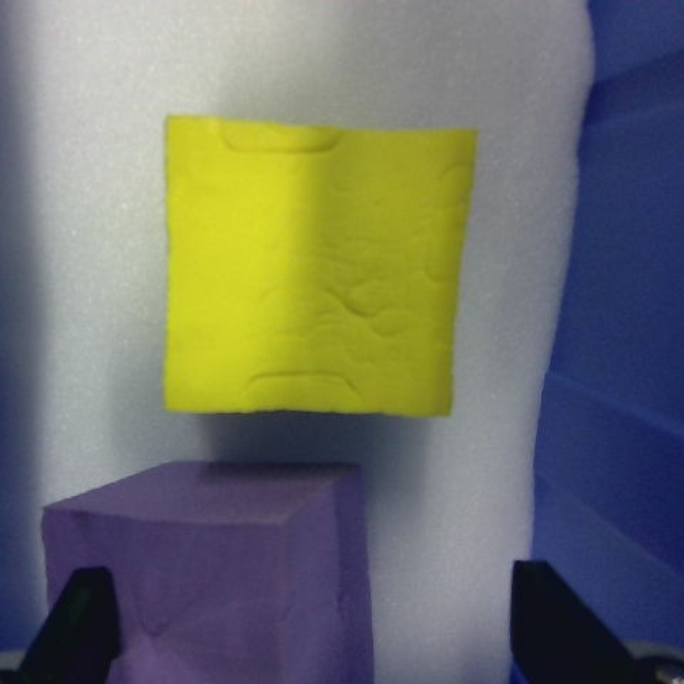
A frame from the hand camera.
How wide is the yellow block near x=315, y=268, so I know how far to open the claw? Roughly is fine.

6 cm

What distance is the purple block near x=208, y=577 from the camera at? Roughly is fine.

13 cm

